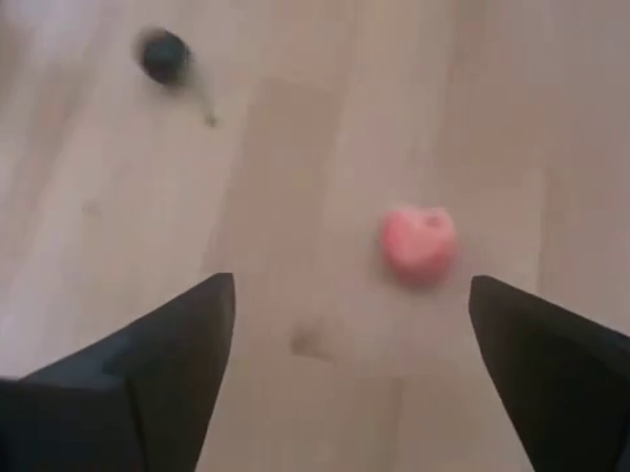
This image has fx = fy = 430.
From the look of it, pixel (294, 125) is 20.7 centimetres from the camera.
From the look of it, pixel (533, 34) is 20.9 centimetres from the camera.
From the look of it, pixel (211, 268) is 18.9 centimetres from the camera.
From the look of it, pixel (599, 359) is 6.7 centimetres from the camera.
From the look of it, pixel (530, 249) is 17.6 centimetres from the camera.
From the look of it, pixel (558, 173) is 18.5 centimetres from the camera.
The distance between the camera and pixel (305, 442) comes out to 16.3 centimetres.
